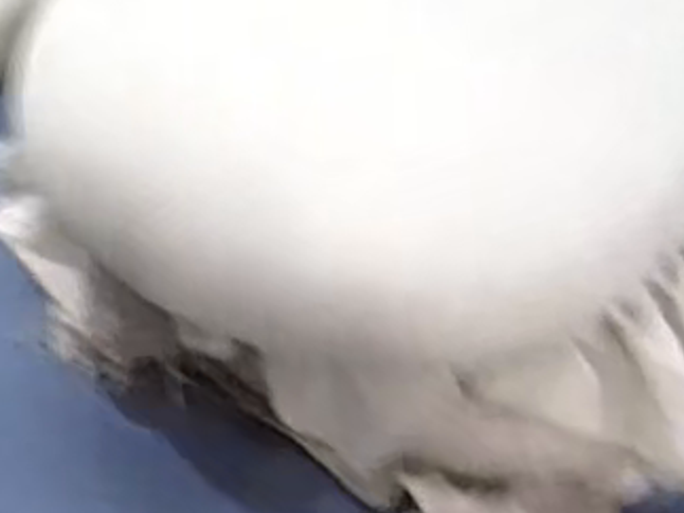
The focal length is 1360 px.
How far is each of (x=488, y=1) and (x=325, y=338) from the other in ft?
0.75

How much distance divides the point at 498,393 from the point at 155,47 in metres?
0.30

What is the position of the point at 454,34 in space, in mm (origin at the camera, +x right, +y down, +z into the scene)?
(66, -133, 849)

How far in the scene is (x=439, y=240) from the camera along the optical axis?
843mm

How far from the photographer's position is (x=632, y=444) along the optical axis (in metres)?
0.87

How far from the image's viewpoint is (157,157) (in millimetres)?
821

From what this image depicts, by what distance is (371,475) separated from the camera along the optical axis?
0.88 metres

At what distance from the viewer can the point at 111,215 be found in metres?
0.82

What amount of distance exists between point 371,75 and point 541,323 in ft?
0.60

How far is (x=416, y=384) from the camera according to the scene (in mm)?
863

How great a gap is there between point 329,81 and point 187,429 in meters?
0.26

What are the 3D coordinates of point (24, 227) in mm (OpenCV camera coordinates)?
(-243, -23, 1028)

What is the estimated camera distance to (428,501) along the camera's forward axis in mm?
898

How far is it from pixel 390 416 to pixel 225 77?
23.6cm

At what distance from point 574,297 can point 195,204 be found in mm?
238

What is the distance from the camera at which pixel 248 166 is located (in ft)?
2.72

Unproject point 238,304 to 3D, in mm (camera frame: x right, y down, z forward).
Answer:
(-64, 29, 840)

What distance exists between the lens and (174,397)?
916 mm
